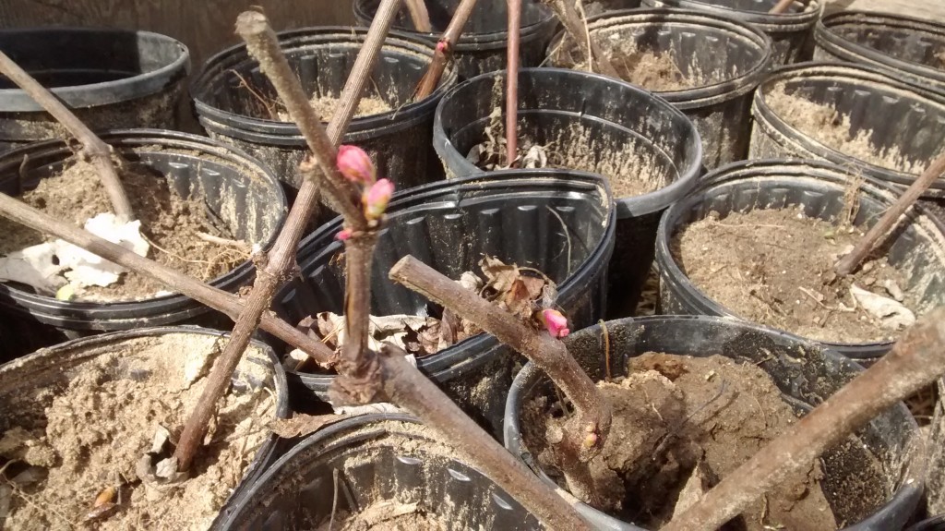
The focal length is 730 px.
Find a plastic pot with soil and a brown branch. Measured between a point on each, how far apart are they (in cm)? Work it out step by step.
Plastic pot with soil: pixel (454, 248), depth ≈ 41.9 cm
Brown branch: pixel (299, 211), depth ≈ 27.7 cm
Difference in the image plane ≈ 5.6 cm
Depth difference = 41.9 - 27.7 = 14.2 cm
Total distance = √(difference in the image plane² + depth difference²) = √(5.6² + 14.2²) = 15.3 cm
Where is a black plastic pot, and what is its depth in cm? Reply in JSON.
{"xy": [783, 372], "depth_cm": 30.2}
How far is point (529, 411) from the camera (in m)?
0.28
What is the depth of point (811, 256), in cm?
41.7
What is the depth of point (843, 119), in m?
0.55
